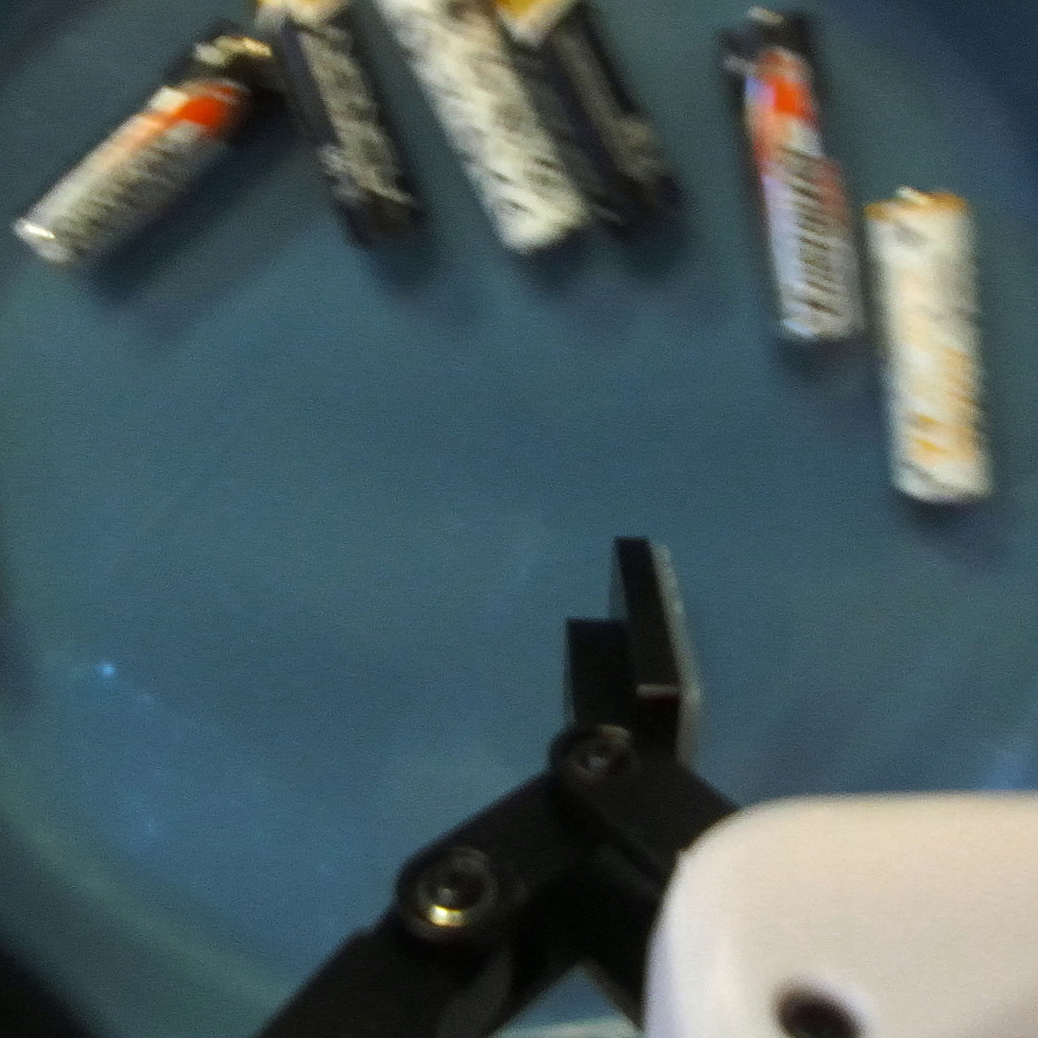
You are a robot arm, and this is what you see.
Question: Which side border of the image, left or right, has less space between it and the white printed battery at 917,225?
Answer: right

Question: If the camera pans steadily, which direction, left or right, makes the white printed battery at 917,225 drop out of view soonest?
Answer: left

